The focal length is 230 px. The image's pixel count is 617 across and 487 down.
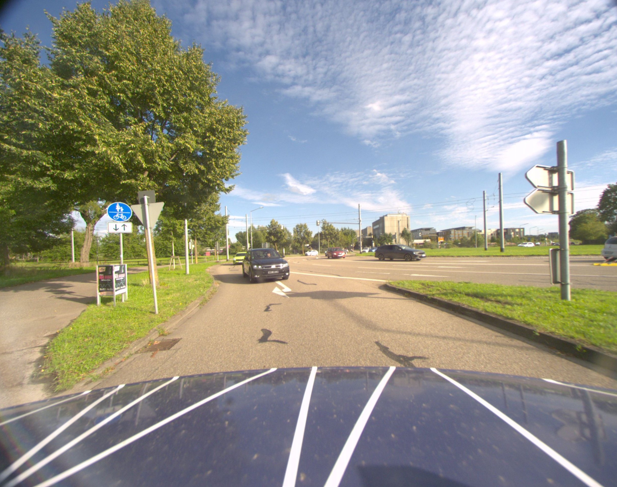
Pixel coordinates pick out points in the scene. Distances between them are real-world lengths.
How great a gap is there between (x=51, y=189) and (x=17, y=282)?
10.2 metres

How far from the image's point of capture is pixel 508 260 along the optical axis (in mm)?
16437

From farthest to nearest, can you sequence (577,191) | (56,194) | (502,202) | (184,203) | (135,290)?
(502,202)
(184,203)
(135,290)
(56,194)
(577,191)

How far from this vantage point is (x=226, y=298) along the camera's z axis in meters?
8.35

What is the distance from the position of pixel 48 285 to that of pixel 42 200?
8151 millimetres

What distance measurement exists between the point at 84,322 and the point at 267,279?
5.99 metres

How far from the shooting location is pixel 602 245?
12455 millimetres

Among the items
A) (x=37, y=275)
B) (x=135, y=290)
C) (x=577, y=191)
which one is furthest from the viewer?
(x=37, y=275)

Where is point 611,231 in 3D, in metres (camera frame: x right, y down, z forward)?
(80.35, -3.21, 58.77)

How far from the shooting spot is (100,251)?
59.8 m

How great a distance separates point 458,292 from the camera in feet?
20.9

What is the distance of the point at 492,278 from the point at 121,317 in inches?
522

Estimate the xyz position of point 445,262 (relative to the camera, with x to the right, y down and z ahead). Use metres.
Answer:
(10.55, 1.45, 17.33)

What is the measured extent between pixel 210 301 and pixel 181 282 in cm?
591

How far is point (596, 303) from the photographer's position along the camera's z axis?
4.89 m

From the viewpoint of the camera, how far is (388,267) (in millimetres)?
15597

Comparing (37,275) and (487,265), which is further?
(37,275)

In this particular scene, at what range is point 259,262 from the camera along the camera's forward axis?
11.3 metres

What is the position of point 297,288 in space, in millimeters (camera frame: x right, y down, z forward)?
(-433, 1907, 9727)

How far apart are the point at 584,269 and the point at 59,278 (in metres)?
30.4

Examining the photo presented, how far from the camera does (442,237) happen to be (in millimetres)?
78435

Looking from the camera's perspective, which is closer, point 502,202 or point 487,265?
point 487,265

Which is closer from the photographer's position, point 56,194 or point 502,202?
point 56,194
